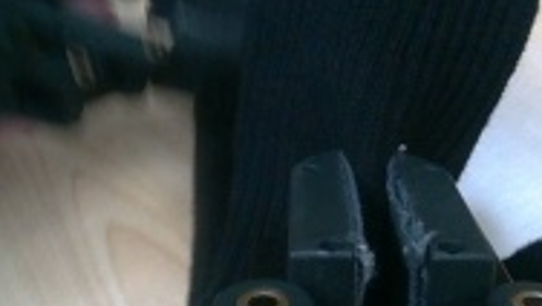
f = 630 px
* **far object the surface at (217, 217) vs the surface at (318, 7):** the surface at (217, 217)
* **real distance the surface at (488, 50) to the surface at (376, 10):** 2 cm
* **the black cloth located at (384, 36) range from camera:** 11 cm
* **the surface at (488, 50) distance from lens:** 11 cm
